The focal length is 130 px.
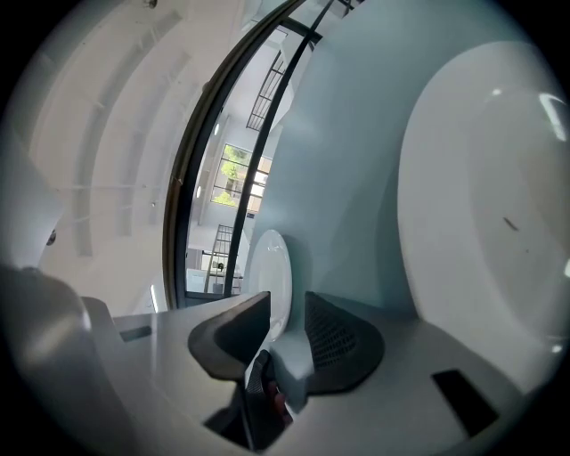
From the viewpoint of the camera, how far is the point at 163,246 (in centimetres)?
34.1

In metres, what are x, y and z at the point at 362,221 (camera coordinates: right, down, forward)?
(0.048, -0.004, 0.080)

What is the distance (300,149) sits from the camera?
0.600 feet

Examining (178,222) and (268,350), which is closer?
(268,350)

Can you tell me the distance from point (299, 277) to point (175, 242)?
1.419ft

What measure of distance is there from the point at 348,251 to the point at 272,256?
0.12 meters

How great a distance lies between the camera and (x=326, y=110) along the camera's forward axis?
0.14 meters

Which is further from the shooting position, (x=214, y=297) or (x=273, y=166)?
(x=214, y=297)

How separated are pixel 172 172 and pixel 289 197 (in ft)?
1.25

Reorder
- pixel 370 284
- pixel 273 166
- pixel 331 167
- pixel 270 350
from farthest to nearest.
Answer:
pixel 273 166 > pixel 270 350 > pixel 331 167 > pixel 370 284

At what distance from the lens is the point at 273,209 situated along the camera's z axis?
0.23 metres

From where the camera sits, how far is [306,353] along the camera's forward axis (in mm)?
93

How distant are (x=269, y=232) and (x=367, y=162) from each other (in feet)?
0.48

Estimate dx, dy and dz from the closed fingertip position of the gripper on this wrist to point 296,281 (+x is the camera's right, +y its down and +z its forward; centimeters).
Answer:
(1.6, 0.2, 2.4)

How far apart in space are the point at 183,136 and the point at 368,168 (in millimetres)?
481

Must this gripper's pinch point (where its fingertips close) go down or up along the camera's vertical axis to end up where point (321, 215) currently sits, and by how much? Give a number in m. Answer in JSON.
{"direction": "up", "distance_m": 0.064}

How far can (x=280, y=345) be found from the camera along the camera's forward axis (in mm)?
131

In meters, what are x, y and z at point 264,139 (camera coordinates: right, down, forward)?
(-0.076, -0.305, 0.411)

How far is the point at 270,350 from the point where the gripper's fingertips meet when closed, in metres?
0.12

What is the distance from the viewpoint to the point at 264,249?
20.7 cm

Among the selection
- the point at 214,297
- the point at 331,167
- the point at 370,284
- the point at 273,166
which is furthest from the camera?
the point at 214,297

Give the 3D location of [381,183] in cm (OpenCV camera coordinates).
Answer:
(5.8, -2.8, 7.1)

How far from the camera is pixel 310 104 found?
184mm

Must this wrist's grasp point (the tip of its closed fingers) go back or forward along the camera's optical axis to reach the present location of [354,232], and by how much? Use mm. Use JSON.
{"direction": "back", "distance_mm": 22}

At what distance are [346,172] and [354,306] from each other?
99 mm

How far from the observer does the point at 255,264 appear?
231 millimetres

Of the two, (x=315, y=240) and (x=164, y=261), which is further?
(x=164, y=261)
